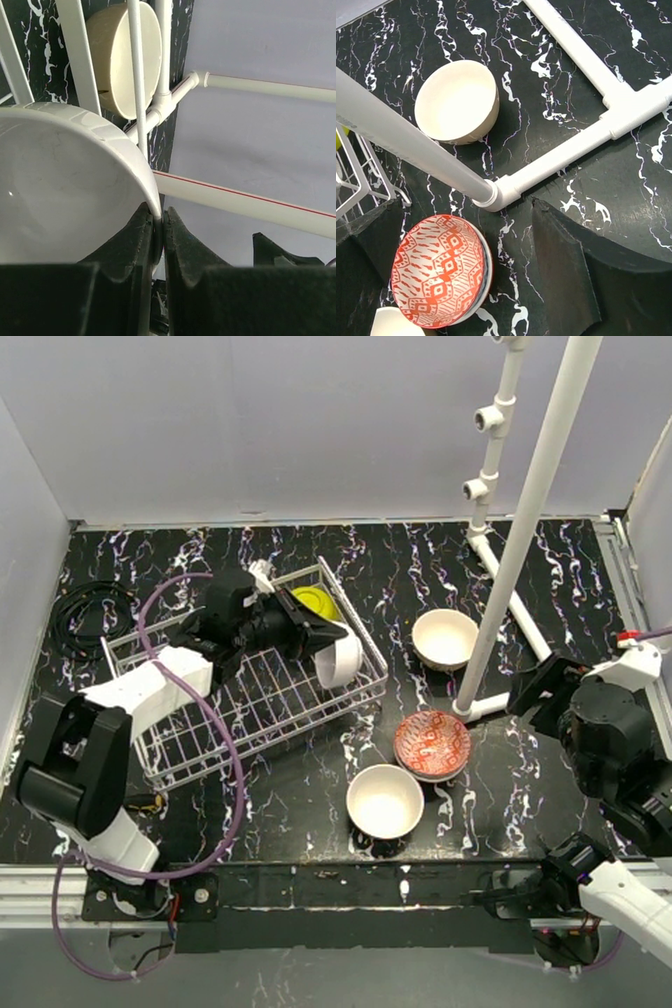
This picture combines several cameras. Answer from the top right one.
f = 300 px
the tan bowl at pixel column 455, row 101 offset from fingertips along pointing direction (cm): 26
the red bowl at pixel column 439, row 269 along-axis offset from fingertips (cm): 6
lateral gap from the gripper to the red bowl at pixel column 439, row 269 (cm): 4 left
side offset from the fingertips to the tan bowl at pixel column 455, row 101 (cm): 2 left
